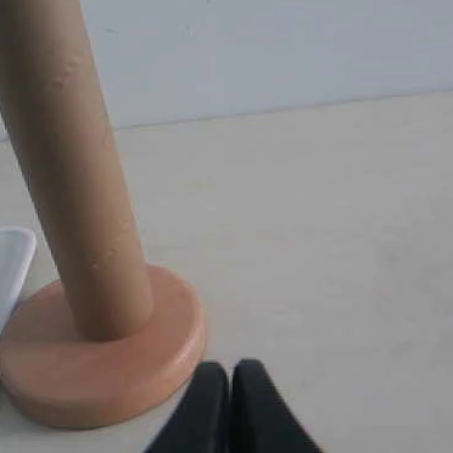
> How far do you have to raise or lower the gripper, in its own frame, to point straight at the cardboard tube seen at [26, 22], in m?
up 0.071
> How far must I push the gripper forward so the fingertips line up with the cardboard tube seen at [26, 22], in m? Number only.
0.171
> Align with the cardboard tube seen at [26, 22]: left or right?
left
